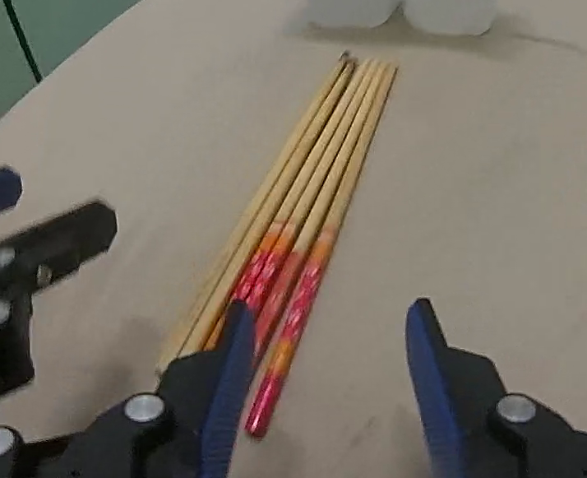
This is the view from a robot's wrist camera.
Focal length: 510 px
Question: How far from the camera would you say point (315,83) is (cm)?
Answer: Approx. 30.2 centimeters.

Question: What distance separates point (460,3) from the camera (cm)?
Answer: Approx. 30.2 centimeters.

Question: Judging from the image, how far is point (176,277) from point (418,21) (cm)?
Answer: Approx. 25.0 centimeters.

Question: So how far away from us is point (264,374) in this picture (cm)?
Answer: Approx. 17.0 centimeters.

